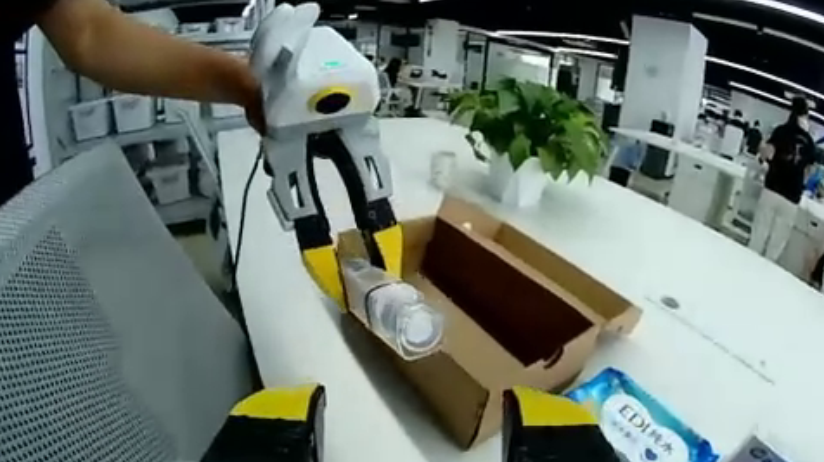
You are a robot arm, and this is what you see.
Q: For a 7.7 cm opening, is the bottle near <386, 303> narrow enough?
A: yes
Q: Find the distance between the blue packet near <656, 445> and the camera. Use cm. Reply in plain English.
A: The camera is separated from the blue packet near <656, 445> by 22.9 cm.
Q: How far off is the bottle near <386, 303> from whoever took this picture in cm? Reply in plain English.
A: The z-distance from the camera to the bottle near <386, 303> is 18.6 cm.
